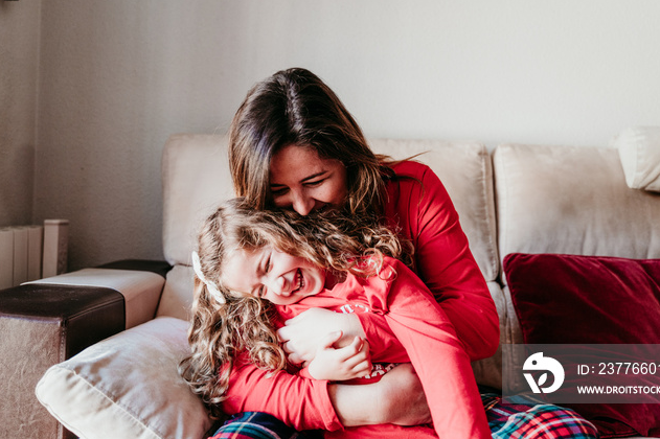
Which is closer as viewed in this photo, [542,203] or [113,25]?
[542,203]

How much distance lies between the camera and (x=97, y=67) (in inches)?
76.0

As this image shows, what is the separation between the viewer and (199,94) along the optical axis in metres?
1.94

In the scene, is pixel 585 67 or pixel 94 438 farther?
pixel 585 67

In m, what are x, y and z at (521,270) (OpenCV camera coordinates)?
(0.55, 0.14, 1.42)

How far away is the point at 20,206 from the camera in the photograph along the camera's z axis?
188cm

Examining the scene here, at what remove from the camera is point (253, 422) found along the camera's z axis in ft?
3.13

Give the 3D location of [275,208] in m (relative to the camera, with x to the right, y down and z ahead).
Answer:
(-0.11, -0.02, 1.06)

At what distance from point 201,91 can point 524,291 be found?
1.36m

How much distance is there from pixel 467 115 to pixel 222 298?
4.09 ft

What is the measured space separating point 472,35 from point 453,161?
56 cm

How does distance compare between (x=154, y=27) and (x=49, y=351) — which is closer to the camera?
(x=49, y=351)

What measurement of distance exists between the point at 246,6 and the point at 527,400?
1647 mm

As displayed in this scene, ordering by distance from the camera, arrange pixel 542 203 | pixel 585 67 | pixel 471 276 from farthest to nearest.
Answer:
1. pixel 585 67
2. pixel 542 203
3. pixel 471 276

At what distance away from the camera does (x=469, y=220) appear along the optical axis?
1616mm

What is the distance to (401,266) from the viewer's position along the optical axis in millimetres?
978

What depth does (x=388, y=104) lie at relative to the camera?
1912 millimetres

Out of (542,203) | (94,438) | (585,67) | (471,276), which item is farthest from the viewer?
(585,67)

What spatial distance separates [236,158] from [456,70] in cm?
117

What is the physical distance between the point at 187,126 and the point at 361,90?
2.25ft

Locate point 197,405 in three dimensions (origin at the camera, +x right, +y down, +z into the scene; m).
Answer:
(-0.27, 0.38, 1.04)

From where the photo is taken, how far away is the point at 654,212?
1604 millimetres

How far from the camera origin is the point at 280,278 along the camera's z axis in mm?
1008
